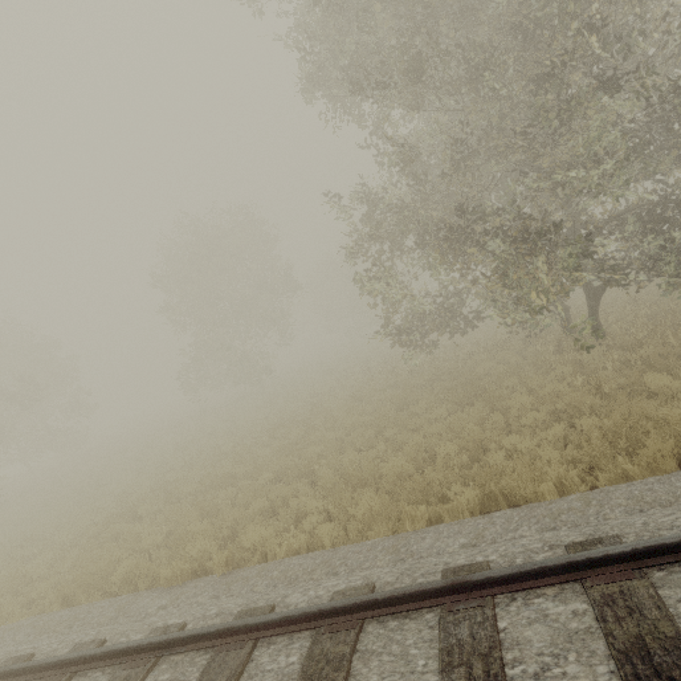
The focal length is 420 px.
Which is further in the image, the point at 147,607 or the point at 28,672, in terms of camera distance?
the point at 147,607

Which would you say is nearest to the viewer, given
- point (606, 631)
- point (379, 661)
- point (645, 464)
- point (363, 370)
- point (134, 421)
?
point (606, 631)

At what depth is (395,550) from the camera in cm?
615

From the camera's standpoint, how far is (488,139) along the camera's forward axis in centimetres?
1101

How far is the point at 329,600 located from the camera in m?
5.30

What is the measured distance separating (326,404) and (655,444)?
14.2 m

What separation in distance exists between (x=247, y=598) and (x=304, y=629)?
1.69m

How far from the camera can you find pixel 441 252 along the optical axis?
42.4 feet

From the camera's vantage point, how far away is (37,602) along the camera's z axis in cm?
1014

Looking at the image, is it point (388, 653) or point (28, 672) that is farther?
point (28, 672)

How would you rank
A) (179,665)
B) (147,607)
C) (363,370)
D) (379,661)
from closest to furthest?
(379,661) → (179,665) → (147,607) → (363,370)

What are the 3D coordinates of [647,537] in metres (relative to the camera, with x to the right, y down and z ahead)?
(3.16, 2.02, 4.35)

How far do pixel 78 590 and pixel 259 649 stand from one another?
6.66m

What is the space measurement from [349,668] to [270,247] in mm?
34461

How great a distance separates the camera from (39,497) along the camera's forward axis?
73.8 ft

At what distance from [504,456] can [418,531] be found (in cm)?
295

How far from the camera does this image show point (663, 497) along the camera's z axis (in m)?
5.04

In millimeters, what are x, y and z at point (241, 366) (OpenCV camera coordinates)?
(-7161, 1821, 31514)

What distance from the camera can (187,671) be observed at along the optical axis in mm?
5191

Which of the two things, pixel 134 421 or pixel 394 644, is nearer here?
pixel 394 644

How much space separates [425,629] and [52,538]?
16.0m

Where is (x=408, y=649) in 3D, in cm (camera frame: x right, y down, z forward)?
(66, 294, 420)
